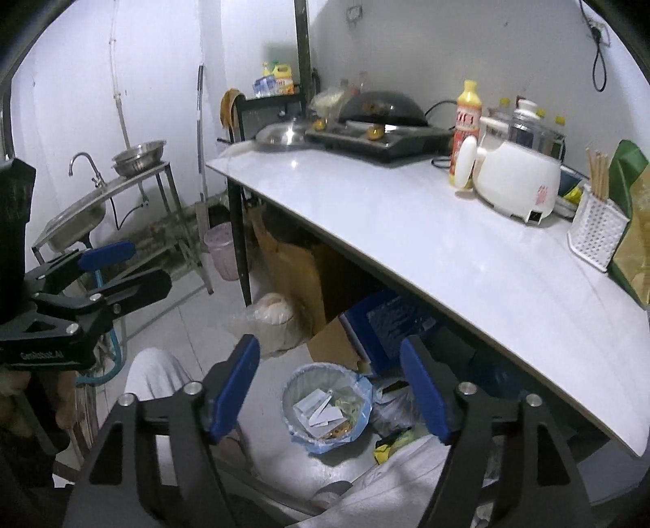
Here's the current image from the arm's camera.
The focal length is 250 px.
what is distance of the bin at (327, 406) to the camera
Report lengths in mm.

663 mm

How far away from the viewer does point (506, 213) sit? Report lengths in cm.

36.6 cm

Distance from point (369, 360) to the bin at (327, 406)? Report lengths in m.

0.245 m

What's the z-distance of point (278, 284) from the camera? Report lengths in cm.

110.4 cm

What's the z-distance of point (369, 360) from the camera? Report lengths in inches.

21.8 in

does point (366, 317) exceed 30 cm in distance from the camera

Yep

